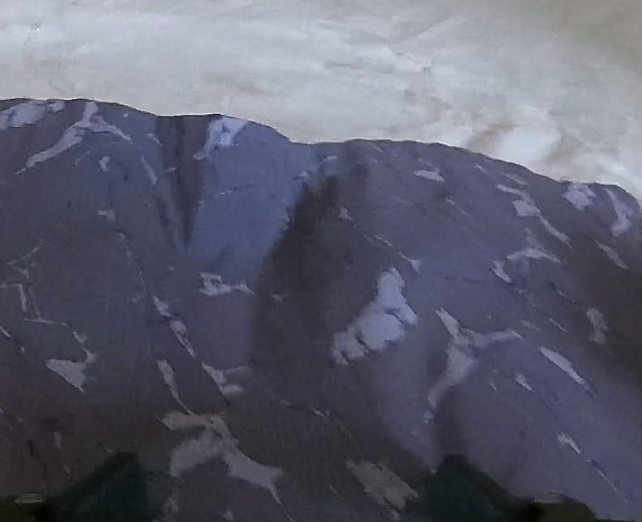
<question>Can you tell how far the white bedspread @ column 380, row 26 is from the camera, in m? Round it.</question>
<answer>Around 0.55m.</answer>
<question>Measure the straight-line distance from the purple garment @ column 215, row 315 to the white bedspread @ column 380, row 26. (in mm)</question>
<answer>Around 440mm.</answer>
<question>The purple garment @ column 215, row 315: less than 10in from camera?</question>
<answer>Yes.</answer>
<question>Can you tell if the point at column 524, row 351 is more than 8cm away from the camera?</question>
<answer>Yes.</answer>
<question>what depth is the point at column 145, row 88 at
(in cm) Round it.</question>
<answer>Around 35cm.</answer>
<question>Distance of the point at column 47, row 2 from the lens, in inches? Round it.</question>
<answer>Around 18in.</answer>
